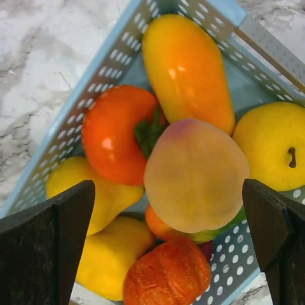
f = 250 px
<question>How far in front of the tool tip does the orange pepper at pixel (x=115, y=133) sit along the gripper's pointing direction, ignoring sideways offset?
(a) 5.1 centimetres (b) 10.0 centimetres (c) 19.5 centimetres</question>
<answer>a</answer>
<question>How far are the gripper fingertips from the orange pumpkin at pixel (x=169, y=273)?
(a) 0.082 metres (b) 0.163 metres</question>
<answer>a</answer>
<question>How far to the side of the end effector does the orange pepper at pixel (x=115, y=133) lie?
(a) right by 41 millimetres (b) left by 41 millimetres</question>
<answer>b</answer>
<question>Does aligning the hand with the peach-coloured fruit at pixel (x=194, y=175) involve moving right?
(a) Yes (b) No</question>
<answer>a</answer>
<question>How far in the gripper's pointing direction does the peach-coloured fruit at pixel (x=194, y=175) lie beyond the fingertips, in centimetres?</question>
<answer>0.8 centimetres.</answer>
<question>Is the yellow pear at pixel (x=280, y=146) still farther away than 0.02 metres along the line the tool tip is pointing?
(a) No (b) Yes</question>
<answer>b</answer>
